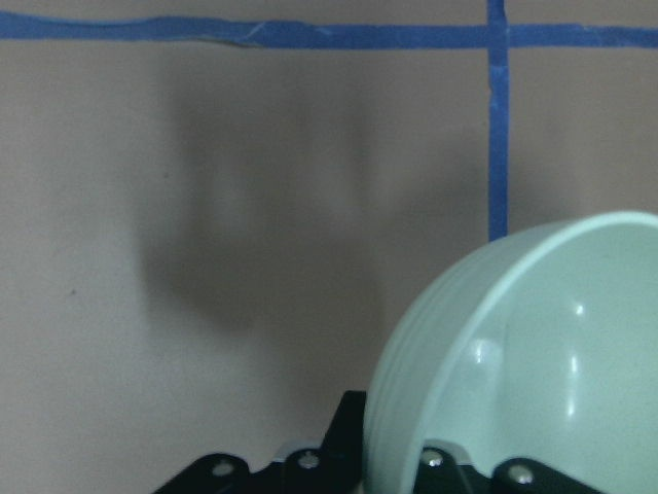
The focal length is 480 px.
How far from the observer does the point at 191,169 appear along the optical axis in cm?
19.1

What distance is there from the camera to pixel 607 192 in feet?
0.79

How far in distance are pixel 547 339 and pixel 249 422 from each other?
0.418 feet

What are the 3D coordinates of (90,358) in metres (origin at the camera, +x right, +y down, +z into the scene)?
(-0.096, 0.044, 0.191)

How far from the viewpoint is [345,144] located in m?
0.20

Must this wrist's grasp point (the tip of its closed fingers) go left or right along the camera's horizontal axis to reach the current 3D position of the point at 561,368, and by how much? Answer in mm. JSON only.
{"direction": "right", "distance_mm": 71}

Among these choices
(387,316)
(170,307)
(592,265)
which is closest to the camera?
(592,265)

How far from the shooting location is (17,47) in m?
0.17

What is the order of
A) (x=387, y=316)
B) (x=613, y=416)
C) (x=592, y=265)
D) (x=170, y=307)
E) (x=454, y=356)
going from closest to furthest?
(x=454, y=356), (x=592, y=265), (x=613, y=416), (x=170, y=307), (x=387, y=316)

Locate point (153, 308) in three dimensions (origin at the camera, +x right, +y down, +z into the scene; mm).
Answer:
(-72, 24, 194)

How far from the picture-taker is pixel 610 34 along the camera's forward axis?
0.748 ft

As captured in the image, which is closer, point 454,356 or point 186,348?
point 454,356

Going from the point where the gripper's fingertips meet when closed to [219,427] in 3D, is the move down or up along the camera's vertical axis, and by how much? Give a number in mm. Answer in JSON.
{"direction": "down", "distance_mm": 20}

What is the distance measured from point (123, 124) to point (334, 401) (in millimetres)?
146

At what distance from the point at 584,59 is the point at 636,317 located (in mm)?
135

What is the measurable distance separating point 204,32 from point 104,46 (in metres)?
0.04

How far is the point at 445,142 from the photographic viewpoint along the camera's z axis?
215 mm

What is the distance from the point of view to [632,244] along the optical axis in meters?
0.14

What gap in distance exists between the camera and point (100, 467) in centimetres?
19.7

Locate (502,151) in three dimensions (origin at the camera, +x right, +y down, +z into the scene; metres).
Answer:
(0.079, -0.045, 0.222)

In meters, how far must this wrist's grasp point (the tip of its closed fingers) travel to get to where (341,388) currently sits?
0.06

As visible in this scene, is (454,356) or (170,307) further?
(170,307)

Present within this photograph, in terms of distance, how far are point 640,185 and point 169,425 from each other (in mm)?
254

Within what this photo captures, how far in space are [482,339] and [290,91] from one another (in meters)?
0.12

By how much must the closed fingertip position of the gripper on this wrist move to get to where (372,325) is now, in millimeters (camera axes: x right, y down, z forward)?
(6, -23, 57)

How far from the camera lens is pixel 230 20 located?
0.19 meters

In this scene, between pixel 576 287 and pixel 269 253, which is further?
pixel 269 253
